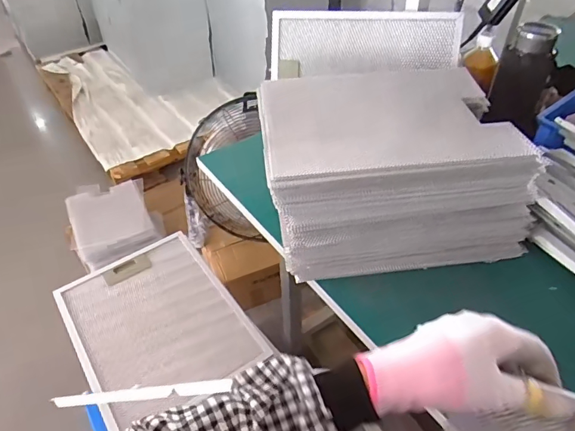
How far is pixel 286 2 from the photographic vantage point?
185.2cm

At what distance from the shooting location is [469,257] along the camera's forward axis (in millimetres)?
650

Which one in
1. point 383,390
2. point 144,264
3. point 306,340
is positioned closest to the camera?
point 383,390

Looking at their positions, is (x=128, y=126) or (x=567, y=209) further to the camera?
(x=128, y=126)

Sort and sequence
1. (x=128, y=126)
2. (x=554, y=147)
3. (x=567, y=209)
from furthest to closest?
(x=128, y=126)
(x=554, y=147)
(x=567, y=209)

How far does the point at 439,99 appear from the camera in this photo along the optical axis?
64.2 centimetres

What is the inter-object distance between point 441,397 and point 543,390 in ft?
0.268

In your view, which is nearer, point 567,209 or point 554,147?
point 567,209

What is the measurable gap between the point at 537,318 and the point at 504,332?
300mm

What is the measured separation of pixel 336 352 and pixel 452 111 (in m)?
0.865

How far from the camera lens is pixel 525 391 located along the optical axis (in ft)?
1.073

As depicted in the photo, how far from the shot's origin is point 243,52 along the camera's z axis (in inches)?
81.76

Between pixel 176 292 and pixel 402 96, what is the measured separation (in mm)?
522

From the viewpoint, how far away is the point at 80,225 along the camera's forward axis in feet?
5.105

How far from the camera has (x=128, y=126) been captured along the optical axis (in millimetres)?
1933

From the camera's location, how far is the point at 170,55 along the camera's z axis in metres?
2.247

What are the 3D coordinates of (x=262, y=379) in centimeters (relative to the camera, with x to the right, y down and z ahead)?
(-1.9, 12.8, 33.9)

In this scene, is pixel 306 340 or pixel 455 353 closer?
pixel 455 353

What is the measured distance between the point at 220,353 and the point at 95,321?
0.762ft

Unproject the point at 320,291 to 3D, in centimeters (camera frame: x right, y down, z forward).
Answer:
(4.7, 11.1, 63.2)

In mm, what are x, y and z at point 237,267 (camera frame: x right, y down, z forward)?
(-160, 168, 1394)

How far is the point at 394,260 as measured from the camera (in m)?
0.643

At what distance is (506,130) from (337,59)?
34.6 centimetres
